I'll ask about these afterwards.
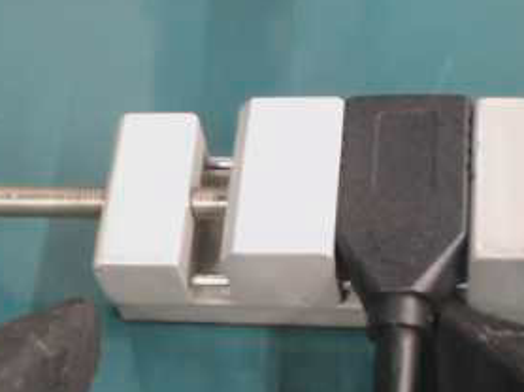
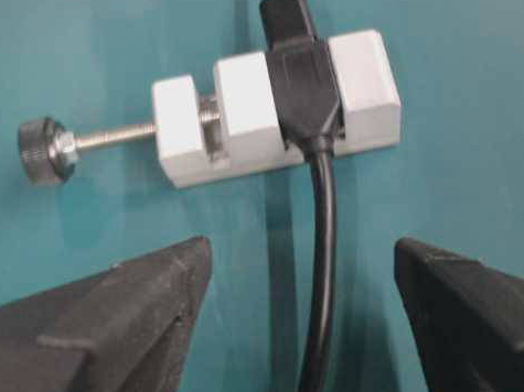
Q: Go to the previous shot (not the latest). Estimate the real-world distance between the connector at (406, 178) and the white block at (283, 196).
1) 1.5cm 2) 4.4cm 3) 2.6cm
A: 1
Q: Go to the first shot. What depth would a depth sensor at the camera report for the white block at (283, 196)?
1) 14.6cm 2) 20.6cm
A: 1
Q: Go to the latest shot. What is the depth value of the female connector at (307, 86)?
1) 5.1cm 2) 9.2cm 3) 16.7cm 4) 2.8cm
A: 3
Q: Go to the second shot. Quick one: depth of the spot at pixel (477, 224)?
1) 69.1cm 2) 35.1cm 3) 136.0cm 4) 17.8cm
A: 4
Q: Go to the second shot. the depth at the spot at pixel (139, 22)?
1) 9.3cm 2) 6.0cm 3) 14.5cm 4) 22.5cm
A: 4
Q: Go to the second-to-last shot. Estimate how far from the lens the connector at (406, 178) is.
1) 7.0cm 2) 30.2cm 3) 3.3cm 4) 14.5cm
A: 4
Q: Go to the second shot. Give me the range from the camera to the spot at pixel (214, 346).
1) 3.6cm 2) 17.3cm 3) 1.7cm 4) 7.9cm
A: 2
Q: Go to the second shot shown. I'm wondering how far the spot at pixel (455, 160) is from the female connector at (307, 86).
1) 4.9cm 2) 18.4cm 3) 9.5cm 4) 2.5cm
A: 1
